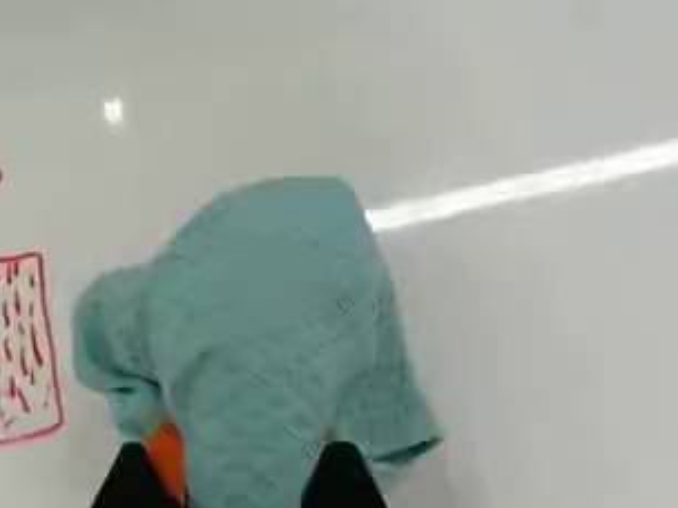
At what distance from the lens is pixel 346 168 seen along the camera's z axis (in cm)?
31.1

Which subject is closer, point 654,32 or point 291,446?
point 291,446

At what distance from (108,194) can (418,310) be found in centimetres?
17.8

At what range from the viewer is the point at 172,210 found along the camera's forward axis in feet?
0.944

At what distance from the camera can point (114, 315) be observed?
14.9 centimetres

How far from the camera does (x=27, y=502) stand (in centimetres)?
21.4

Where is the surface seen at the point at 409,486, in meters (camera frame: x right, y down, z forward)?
(0.032, 0.107, 0.244)

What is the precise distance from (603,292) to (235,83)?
229 millimetres

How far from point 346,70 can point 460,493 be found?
9.47 inches

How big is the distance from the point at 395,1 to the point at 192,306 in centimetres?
29.3

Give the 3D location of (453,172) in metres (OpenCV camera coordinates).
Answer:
(0.059, -0.043, 0.318)

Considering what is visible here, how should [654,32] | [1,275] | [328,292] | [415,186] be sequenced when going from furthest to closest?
[654,32]
[415,186]
[1,275]
[328,292]

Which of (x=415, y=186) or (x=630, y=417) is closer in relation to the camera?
(x=630, y=417)

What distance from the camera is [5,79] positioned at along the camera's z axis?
0.308 metres

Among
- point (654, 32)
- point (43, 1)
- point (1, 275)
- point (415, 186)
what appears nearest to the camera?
point (1, 275)

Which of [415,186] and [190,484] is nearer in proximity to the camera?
[190,484]

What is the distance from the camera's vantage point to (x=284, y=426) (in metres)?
0.119

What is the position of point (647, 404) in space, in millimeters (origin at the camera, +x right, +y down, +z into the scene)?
(144, 73, 277)

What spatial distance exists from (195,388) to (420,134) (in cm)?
24.0

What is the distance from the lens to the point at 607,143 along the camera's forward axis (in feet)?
1.106

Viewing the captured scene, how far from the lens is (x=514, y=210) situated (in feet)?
1.026

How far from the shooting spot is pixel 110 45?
327 millimetres

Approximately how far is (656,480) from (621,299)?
8.7 centimetres
